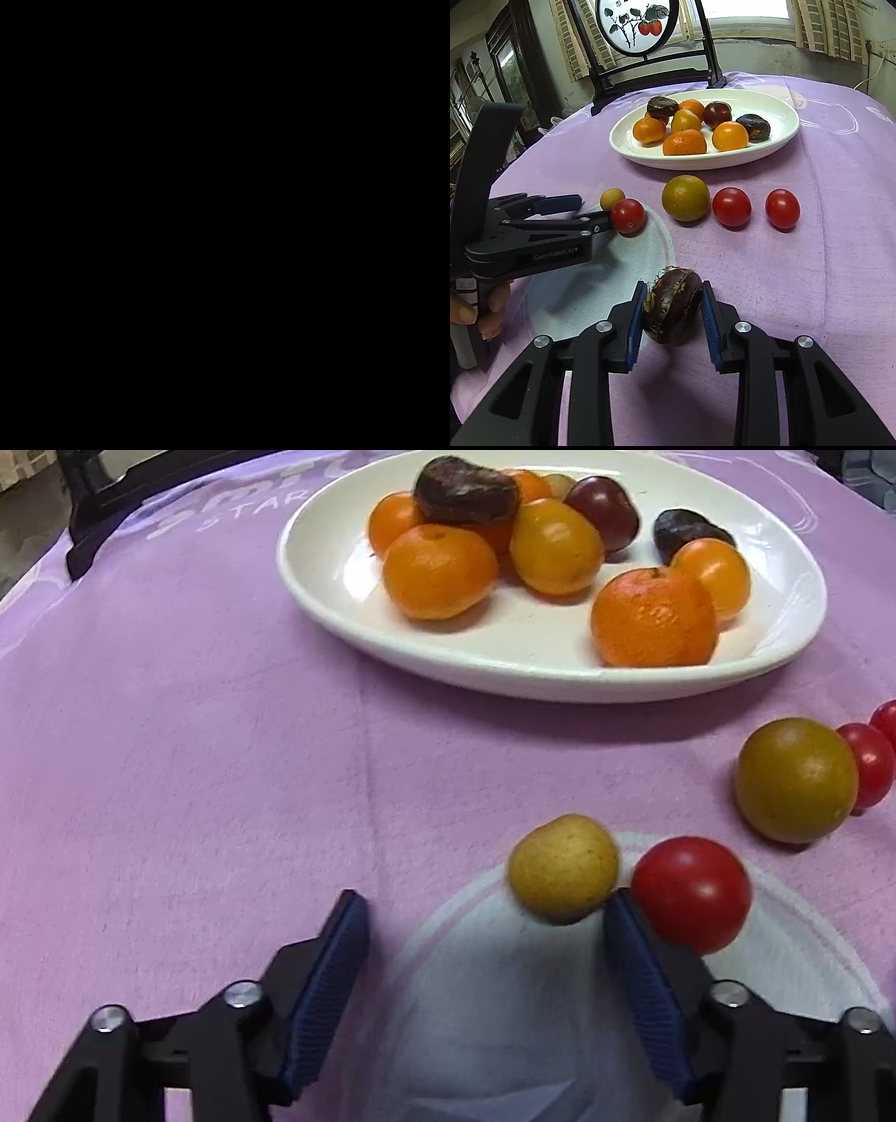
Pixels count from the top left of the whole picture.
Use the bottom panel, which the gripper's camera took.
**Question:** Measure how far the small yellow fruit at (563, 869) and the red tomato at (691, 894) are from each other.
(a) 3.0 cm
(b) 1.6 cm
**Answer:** a

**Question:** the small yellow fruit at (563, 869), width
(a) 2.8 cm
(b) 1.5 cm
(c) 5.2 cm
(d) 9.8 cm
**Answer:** a

